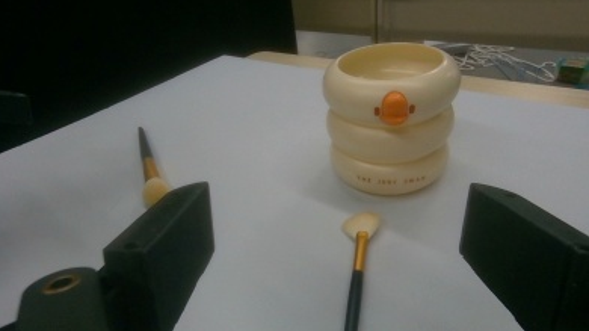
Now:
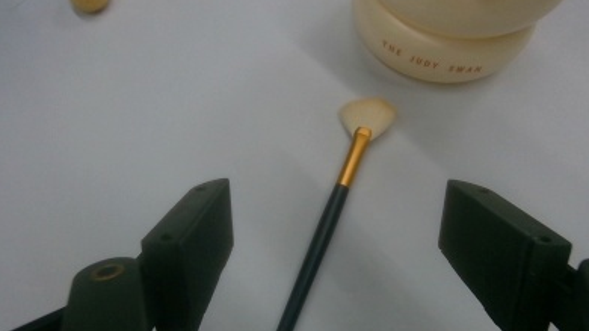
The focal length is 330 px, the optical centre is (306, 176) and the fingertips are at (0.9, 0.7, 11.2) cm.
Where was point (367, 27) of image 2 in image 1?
[345, 172]
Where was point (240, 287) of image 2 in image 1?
out of view
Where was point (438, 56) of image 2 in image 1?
[394, 176]
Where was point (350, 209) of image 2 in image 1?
[369, 285]
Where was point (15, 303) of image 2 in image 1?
out of view
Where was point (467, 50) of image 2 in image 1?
[411, 168]
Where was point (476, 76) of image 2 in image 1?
[424, 183]
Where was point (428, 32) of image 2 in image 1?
[382, 163]
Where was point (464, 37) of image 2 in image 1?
[404, 159]
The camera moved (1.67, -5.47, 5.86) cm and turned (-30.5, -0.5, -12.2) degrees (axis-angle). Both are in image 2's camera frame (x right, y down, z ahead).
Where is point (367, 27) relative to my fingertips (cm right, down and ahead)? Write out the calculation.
In image 1: (345, 172)
Lens distortion: small
With the camera's turn undone = (345, 172) rotated by (30.5, 0.5, 12.2) degrees = (375, -11)
Disparity in y = -11 − 27 = -38 px
Pixels from centre = -11 − 176 = -187 px
Depth = (focal length × move down − pixels from centre × move ahead) / disparity = (330 × (-5.47) − (-187) × 5.86) / (-38) = (-1805.1 − (-1095.82)) / (-38) = -709.28 / (-38) = 18.7 cm
Right of the camera = (x − centre x) × depth / focal length = (367 − 306) × 18.7 / 330 = 3.5 cm
Down from the camera = (y − centre y) × depth / focal length = (27 − 176) × 18.7 / 330 = -8.4 cm
Offset = (right, down, depth) − fingertips = (3.5, -8.4, 18.7) − (0.9, 0.7, 11.2) = (2.6, -9.1, 7.5) cm
Between the fingers? no
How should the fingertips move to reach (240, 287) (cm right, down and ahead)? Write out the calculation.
In image 1: out of view, so can't triangulate
Estimated depth ≈ 15.2 cm
Right of the camera = (x − centre x) × depth / focal length = (240 − 306) × 15.2 / 330 = -3.0 cm
Down from the camera = (y − centre y) × depth / focal length = (287 − 176) × 15.2 / 330 = 5.1 cm
Offset = (right, down, depth) − fingertips = (-3.0, 5.1, 15.2) − (0.9, 0.7, 11.2) = (-3.9, 4.4, 4.0) cm
Between the fingers? no
